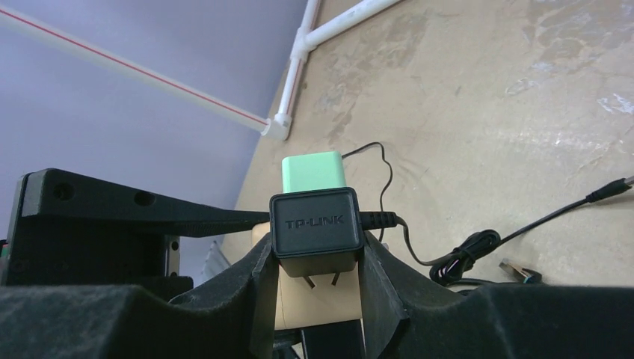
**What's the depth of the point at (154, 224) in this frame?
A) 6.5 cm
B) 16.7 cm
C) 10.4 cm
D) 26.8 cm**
B

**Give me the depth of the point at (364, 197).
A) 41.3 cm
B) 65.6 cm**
A

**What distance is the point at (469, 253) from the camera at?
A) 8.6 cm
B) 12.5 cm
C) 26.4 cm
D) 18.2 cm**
C

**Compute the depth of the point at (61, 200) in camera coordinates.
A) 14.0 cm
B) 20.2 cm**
A

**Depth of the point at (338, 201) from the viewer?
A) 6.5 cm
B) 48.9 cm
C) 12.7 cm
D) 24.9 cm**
C

